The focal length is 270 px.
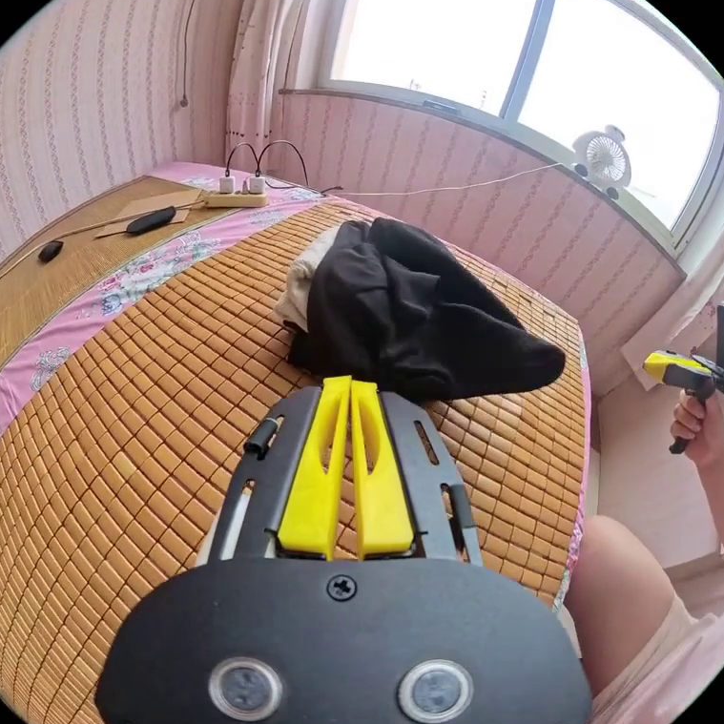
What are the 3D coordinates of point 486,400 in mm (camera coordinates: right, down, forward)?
(222, 66, 445)

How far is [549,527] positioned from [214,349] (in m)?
0.625

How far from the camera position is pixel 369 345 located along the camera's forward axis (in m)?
0.359

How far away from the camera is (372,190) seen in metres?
1.394

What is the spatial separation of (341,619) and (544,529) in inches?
17.87

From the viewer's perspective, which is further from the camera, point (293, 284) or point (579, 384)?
point (579, 384)

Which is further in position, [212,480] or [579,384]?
[579,384]

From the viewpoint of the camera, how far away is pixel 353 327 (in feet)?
1.180

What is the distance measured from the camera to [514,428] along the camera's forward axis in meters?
0.420

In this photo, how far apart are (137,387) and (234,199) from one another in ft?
2.315

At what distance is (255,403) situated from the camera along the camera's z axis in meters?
0.365

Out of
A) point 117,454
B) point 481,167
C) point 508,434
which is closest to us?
point 117,454

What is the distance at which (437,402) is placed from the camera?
422mm

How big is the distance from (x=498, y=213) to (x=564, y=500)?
4.334ft

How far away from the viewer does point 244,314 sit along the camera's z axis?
1.523 ft

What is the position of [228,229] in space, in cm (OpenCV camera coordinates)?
(-37.7, -38.3, 66.1)

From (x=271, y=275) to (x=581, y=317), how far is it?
5.075 ft

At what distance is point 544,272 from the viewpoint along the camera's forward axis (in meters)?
1.194

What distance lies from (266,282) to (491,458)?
536mm

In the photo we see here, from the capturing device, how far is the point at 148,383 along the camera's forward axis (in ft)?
1.122

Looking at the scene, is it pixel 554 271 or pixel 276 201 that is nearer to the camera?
pixel 276 201

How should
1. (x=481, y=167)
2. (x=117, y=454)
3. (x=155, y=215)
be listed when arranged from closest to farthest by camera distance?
(x=117, y=454)
(x=155, y=215)
(x=481, y=167)

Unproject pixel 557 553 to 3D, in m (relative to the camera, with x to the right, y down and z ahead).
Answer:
(0.315, 0.297, 0.290)
